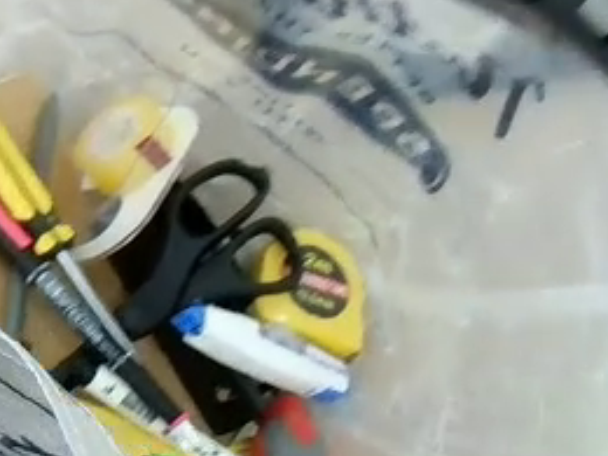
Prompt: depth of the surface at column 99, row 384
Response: 32.0 centimeters.

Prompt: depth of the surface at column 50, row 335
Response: 33.0 centimeters.

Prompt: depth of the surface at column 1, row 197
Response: 32.7 centimeters.

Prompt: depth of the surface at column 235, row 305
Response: 39.2 centimeters.

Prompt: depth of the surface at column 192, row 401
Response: 38.5 centimeters.

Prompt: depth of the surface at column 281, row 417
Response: 39.8 centimeters.

